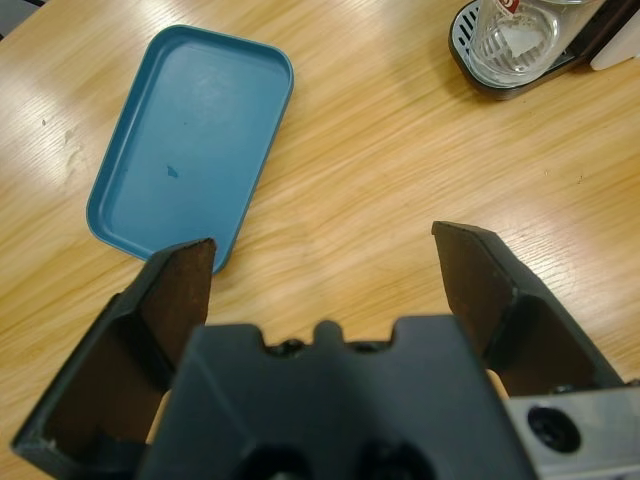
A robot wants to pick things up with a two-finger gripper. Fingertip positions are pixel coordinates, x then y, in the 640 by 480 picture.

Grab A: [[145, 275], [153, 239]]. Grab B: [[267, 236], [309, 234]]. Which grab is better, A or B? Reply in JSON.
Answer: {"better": "A", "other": "misses"}

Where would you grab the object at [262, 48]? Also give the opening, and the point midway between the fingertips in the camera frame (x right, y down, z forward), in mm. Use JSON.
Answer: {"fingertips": [[206, 63], [222, 17]], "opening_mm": 51, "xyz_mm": [-116, -226, 303]}

